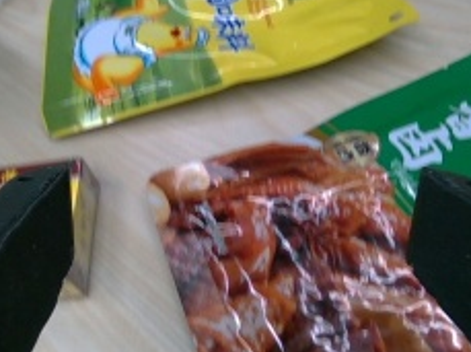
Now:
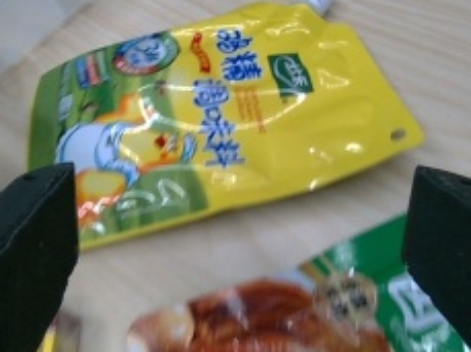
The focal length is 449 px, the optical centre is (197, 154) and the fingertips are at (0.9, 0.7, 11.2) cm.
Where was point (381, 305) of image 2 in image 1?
[382, 152]
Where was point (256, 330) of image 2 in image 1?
[268, 176]
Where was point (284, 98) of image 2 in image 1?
out of view
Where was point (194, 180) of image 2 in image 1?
[208, 61]
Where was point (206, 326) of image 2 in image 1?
[221, 178]
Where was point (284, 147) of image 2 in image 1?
[290, 35]
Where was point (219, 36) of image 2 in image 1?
out of view
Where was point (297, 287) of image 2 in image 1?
[304, 146]
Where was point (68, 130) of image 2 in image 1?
[87, 25]
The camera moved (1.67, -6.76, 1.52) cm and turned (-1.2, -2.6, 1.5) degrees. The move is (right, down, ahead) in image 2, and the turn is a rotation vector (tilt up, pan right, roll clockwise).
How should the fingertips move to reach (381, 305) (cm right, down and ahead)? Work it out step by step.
Match in image 1: (382, 152)
Lens distortion: small
Corrected for the turn = (382, 152) rotated by (1.2, 2.6, -1.5) degrees = (406, 137)
Shift in y = 137 - 305 = -168 px
Pixels from centre = 137 - 154 = -17 px
Depth = (focal length * move down - pixels from centre * move ahead) / shift = (449 * (-6.76) - (-17) * 1.52) / (-168) = (-3035.24 - (-25.84)) / (-168) = -3009.4 / (-168) = 17.9 cm
Right of the camera = (x - centre x) * depth / focal length = (381 - 197) * 17.9 / 449 = 7.3 cm
Down from the camera = (y - centre y) * depth / focal length = (305 - 154) * 17.9 / 449 = 6.0 cm
Offset = (right, down, depth) - fingertips = (7.3, 6.0, 17.9) - (0.9, 0.7, 11.2) = (6.4, 5.3, 6.7) cm
Between the fingers? no
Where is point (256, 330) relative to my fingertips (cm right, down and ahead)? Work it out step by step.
Match in image 1: (268, 176)
Lens distortion: small
Corrected for the turn = (268, 176) rotated by (1.2, 2.6, -1.5) degrees = (289, 165)
Shift in y = 165 - 330 = -165 px
Pixels from centre = 165 - 154 = 11 px
Depth = (focal length * move down - pixels from centre * move ahead) / shift = (449 * (-6.76) - 11 * 1.52) / (-165) = (-3035.24 - 16.72) / (-165) = -3051.96 / (-165) = 18.5 cm
Right of the camera = (x - centre x) * depth / focal length = (256 - 197) * 18.5 / 449 = 2.4 cm
Down from the camera = (y - centre y) * depth / focal length = (330 - 154) * 18.5 / 449 = 7.3 cm
Offset = (right, down, depth) - fingertips = (2.4, 7.3, 18.5) - (0.9, 0.7, 11.2) = (1.5, 6.6, 7.3) cm
Between the fingers? no
